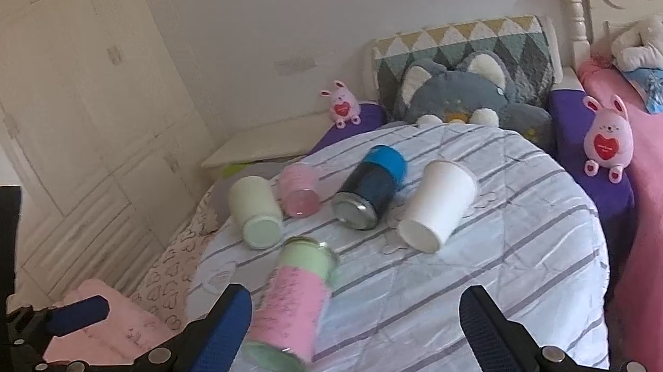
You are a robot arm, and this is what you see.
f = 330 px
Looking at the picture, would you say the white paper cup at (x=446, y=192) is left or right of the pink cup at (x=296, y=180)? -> right
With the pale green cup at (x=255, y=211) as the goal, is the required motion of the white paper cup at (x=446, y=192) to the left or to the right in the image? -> left
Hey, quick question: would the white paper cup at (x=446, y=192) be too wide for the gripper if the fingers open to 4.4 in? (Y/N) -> N
